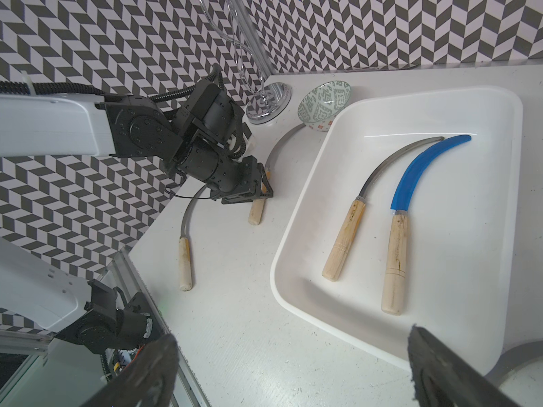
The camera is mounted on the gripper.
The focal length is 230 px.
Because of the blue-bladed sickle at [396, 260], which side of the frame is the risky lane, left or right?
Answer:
right
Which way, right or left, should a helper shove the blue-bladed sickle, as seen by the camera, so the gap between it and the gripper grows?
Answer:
right
